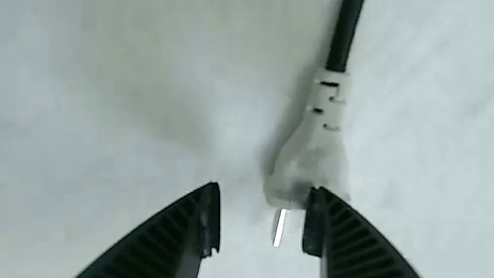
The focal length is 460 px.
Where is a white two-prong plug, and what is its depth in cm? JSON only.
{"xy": [313, 160], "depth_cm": 13.5}
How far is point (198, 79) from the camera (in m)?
0.126
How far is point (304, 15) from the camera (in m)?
0.119
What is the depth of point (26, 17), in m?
0.117
